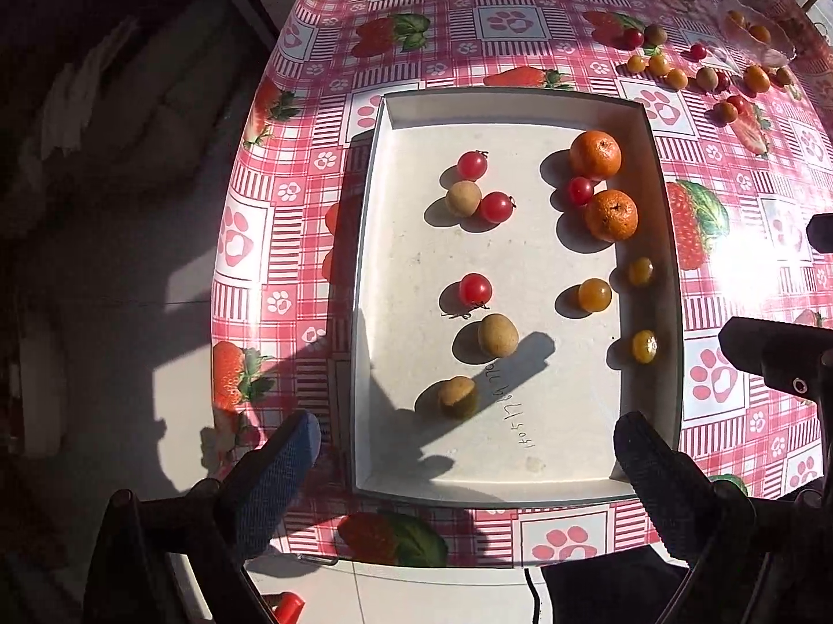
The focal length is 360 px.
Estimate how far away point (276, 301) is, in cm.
25.1
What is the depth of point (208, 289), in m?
0.86
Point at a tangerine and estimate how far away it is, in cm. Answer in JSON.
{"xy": [595, 159], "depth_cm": 22.7}
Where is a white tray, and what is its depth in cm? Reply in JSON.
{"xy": [570, 380], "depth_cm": 23.4}
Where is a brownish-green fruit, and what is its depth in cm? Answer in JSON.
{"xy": [457, 396], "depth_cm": 21.4}
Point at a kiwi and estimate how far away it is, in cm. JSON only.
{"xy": [499, 339], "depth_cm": 21.9}
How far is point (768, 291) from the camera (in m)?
0.23
